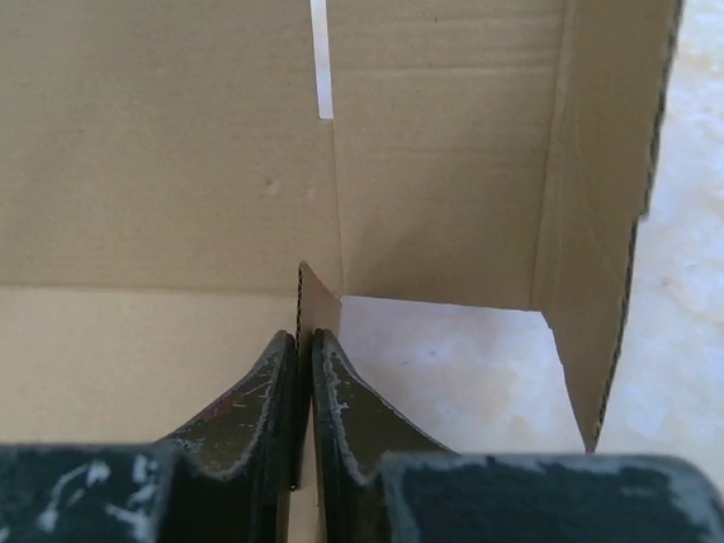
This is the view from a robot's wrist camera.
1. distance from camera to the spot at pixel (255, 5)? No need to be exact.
15 cm, roughly.
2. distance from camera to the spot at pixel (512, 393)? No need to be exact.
22 cm, roughly.
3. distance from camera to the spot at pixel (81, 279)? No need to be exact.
23 cm, roughly.
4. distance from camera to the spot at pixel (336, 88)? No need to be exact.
17 cm, roughly.
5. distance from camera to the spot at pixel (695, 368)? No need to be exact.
22 cm, roughly.
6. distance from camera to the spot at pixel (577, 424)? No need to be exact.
22 cm, roughly.
